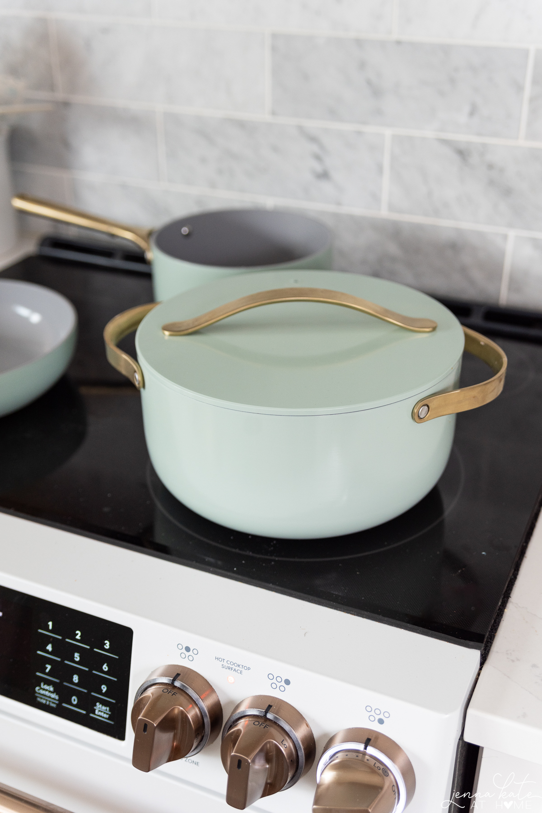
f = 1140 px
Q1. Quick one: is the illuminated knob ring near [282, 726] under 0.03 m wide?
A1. Nope

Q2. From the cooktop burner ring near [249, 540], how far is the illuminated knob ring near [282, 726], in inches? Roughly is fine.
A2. 7 in

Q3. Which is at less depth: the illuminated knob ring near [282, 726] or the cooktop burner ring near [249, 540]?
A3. The illuminated knob ring

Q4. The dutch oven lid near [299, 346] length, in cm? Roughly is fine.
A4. 26 cm

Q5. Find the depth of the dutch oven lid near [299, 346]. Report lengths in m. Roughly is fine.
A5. 0.91 m

